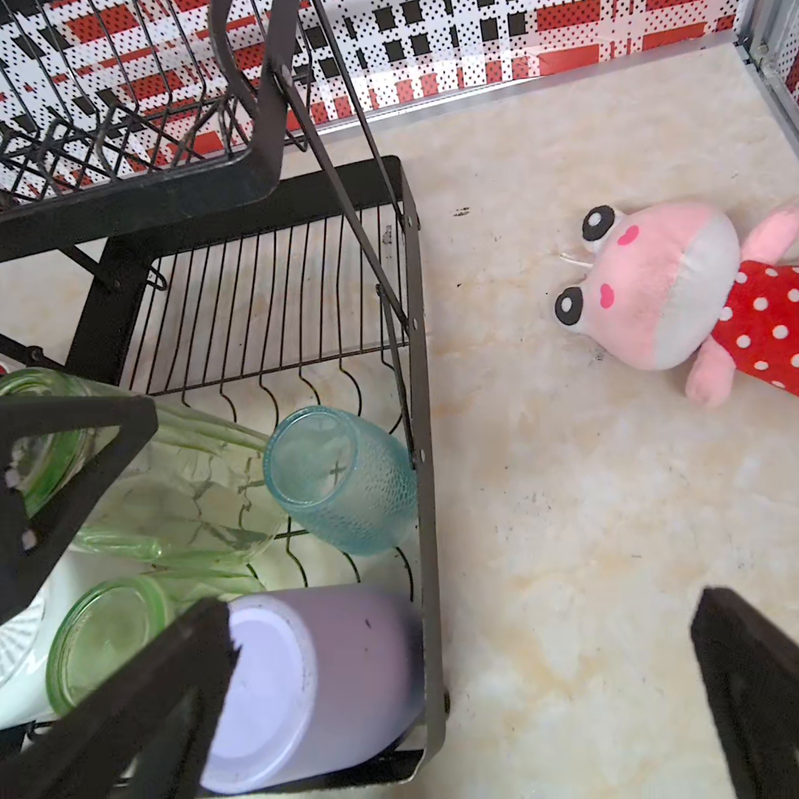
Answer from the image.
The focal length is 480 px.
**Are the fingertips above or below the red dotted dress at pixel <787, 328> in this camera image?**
below

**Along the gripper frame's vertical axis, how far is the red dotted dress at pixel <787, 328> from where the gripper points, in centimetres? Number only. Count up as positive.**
-2.9

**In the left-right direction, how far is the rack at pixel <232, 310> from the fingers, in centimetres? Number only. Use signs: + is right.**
-21.7

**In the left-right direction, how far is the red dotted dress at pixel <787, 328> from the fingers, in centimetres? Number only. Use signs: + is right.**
20.3

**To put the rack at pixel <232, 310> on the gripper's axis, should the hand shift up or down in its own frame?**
down

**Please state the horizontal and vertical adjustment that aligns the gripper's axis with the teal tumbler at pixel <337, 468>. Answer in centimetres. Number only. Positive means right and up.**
(-6.7, -7.6)

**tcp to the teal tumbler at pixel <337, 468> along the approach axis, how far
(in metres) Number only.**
0.145

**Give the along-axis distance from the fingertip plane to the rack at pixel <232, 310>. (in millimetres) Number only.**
361

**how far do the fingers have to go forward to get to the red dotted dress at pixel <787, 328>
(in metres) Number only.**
0.219

